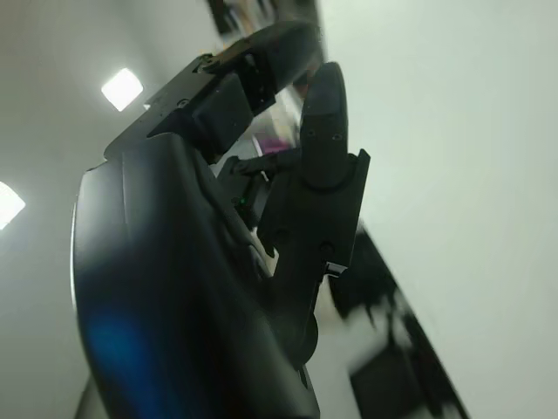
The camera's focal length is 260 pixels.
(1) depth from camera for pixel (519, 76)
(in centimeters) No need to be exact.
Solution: 17 cm
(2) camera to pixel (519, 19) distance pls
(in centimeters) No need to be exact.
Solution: 16 cm
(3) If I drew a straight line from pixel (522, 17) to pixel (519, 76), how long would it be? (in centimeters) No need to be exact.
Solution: 4 cm
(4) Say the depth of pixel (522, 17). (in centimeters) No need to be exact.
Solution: 15 cm
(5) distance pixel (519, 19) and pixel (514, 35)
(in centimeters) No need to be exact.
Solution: 1 cm
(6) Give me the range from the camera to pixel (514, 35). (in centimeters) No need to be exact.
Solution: 16 cm
